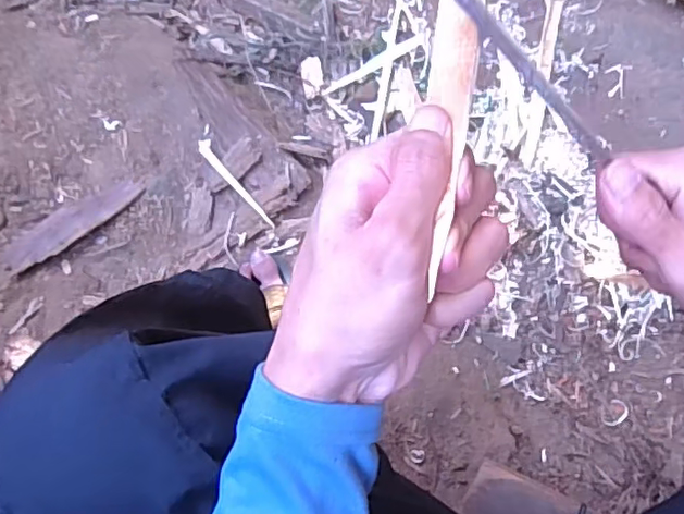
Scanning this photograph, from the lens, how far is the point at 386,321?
23.9cm

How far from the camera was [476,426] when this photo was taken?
730mm

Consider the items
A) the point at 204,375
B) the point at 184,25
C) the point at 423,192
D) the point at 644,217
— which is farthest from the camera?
the point at 184,25

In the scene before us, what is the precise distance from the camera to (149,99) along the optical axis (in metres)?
0.903

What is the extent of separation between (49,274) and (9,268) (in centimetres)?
5.1

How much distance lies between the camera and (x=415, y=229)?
0.236 m

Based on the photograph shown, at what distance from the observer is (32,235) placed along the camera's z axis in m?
0.872

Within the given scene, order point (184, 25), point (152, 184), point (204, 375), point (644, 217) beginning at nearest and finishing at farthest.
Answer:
point (644, 217), point (204, 375), point (152, 184), point (184, 25)

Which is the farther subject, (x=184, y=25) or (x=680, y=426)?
(x=184, y=25)

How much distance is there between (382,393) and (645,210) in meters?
0.142

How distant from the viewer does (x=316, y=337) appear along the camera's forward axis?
244mm

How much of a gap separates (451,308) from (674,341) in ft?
2.090

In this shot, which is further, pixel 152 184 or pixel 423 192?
pixel 152 184

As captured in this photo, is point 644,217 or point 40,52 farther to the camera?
point 40,52

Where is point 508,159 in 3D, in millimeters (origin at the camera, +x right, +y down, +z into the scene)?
(223, -127, 851)

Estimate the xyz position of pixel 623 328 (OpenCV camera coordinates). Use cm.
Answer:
(35.5, 9.0, 78.6)

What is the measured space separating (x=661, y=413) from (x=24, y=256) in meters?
0.821

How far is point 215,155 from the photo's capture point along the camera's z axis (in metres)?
0.827

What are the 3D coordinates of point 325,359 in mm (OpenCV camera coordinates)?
(-5, 39, 245)

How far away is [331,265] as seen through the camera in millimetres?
242

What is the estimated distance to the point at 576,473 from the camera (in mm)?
742

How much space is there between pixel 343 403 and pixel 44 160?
784 mm

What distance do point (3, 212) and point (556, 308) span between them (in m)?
0.727
